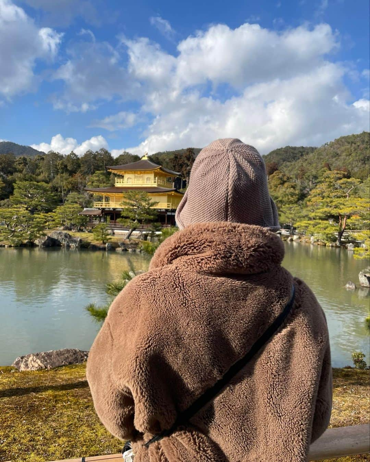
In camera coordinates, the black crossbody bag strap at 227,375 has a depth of 3.9 ft.
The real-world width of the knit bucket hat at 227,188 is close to 0.7 ft.
